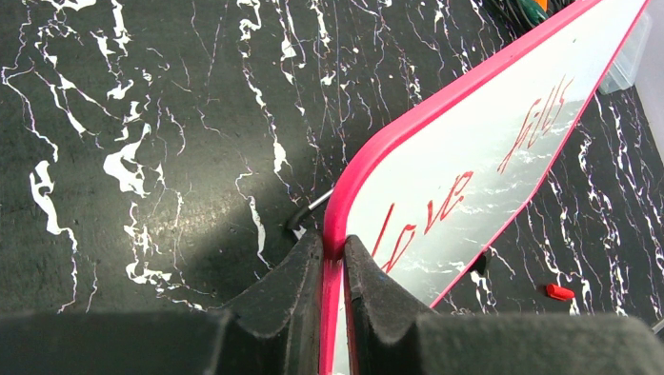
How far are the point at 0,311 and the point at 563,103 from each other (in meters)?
0.400

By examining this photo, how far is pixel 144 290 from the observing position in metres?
0.298

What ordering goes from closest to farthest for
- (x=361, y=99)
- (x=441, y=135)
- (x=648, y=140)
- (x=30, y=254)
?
(x=441, y=135)
(x=30, y=254)
(x=361, y=99)
(x=648, y=140)

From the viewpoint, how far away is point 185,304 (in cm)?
30.9

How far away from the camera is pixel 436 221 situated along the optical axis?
0.729 ft

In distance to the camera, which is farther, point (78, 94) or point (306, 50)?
point (306, 50)

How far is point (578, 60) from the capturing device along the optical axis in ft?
0.821

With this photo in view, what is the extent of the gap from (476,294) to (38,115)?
43.2 centimetres

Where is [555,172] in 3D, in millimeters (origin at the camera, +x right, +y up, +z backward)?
(311, 21, -565)

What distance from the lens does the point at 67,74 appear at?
0.304 m

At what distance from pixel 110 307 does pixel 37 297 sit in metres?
0.044

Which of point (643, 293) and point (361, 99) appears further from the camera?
point (643, 293)

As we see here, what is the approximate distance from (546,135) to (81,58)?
0.357 metres

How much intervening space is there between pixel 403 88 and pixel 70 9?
1.038 ft

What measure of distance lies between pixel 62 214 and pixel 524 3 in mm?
606

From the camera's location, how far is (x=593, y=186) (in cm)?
60.1

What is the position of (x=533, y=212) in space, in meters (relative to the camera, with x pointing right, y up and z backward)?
(0.260, -0.032, -0.523)

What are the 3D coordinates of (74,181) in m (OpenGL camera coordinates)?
(-0.182, 0.004, -0.292)

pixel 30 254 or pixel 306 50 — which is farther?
pixel 306 50

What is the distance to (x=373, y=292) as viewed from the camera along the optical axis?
0.088 m

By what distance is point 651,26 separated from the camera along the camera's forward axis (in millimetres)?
718

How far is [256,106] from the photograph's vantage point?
0.371 m

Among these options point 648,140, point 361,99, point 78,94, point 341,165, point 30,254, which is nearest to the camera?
point 30,254
